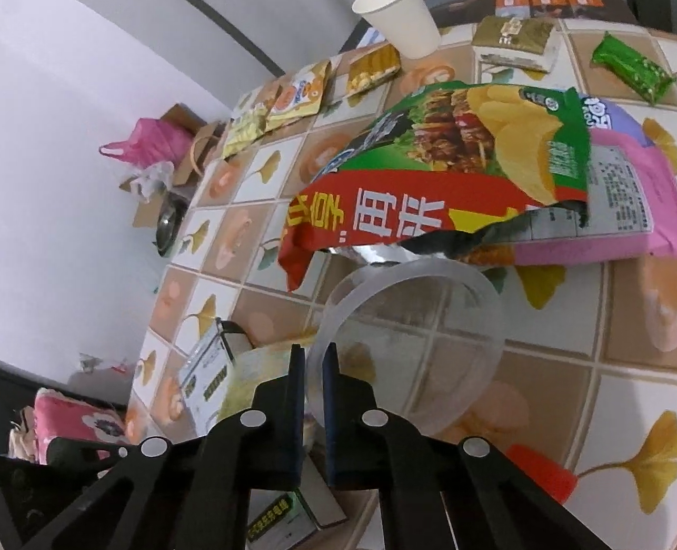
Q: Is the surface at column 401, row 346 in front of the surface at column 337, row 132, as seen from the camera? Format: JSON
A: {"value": true}
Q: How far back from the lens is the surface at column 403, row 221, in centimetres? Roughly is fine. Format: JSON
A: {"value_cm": 12}
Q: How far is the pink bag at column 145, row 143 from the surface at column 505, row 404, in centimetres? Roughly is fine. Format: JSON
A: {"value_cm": 133}
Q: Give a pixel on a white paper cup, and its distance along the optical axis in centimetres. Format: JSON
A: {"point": [400, 16], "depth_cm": 23}
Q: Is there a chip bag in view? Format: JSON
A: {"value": true}
